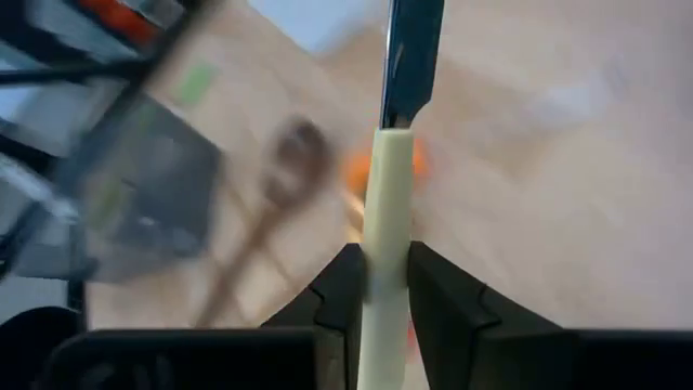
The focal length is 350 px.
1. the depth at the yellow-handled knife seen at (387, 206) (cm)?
around 9.8 centimeters
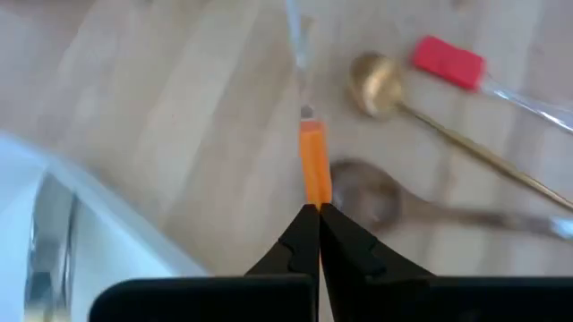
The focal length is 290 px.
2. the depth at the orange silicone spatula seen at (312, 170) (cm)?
around 11.3 centimeters
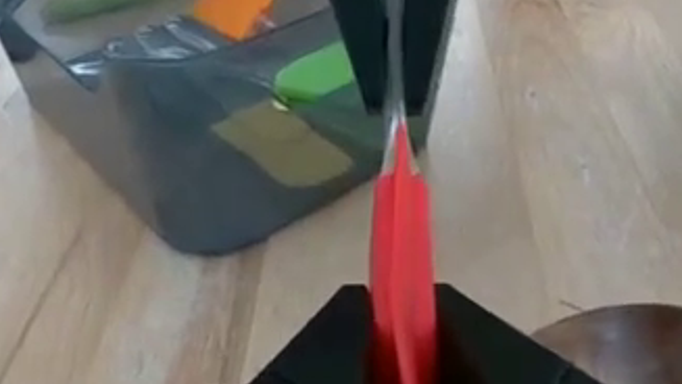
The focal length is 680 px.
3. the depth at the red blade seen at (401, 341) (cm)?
around 8.8 centimeters
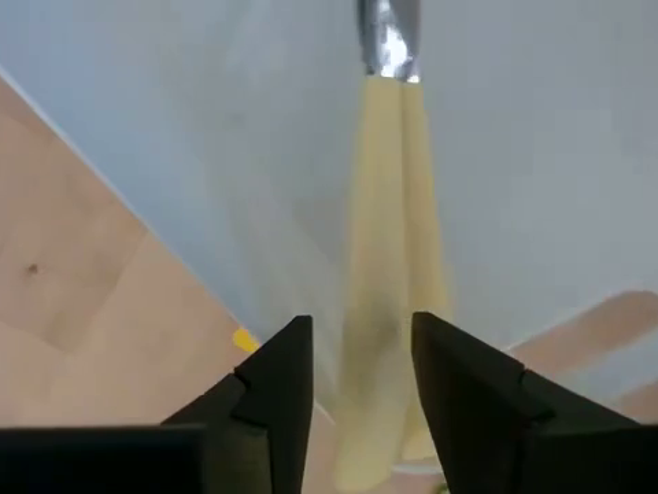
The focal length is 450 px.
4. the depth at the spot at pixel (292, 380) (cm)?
around 7.4 centimeters
